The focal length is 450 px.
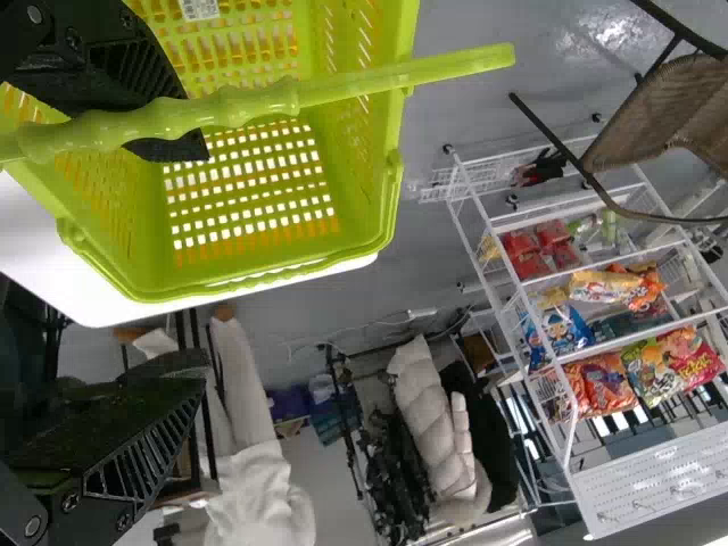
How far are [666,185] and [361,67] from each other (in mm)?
3010

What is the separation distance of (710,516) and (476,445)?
4.703 meters

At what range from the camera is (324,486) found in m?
4.209

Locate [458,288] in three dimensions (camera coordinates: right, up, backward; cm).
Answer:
(69.1, -14.2, -322.7)

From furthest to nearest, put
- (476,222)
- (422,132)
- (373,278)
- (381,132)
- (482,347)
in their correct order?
(482,347), (373,278), (476,222), (422,132), (381,132)

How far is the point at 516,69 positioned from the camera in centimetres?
157.3

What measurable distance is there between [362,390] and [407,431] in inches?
19.39

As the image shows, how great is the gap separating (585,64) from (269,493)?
224.3cm

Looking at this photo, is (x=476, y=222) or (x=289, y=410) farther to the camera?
(x=289, y=410)

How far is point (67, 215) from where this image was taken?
0.984 ft

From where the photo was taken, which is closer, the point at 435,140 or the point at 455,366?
the point at 435,140

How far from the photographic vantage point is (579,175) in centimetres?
226.5

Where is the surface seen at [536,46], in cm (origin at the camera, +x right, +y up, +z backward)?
(58.8, 75.6, -150.3)

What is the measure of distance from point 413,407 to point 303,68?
312.2 cm

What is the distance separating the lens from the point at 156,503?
1.593 meters

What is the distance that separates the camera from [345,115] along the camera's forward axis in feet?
1.330

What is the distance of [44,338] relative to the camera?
4.385 feet

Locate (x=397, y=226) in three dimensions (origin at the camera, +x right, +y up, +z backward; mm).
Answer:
(177, 214, -2299)

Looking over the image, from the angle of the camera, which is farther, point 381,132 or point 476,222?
point 476,222

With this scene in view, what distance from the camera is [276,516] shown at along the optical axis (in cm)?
204.3

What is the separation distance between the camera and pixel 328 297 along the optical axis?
2.787 m

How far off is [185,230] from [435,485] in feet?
10.811

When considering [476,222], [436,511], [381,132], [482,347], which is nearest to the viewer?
[381,132]
